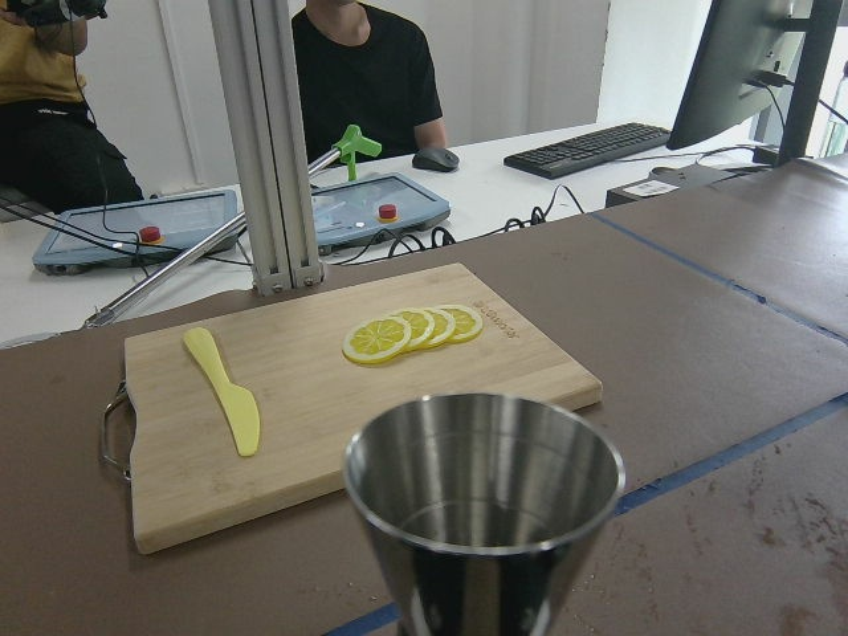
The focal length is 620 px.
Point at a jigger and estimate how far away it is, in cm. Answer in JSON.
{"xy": [484, 493], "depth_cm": 16.6}
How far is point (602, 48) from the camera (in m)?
2.189
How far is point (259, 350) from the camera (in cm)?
51.3
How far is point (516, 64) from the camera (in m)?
2.463
